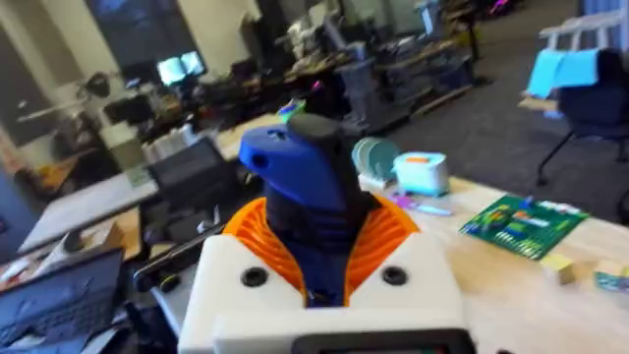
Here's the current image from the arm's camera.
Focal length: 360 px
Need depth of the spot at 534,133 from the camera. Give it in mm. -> 2834mm
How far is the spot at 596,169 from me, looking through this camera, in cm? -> 217.1cm
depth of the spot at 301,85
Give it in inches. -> 151.4in
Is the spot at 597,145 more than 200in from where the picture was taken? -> No
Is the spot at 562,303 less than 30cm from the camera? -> No
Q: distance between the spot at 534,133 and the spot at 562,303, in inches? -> 107.1in
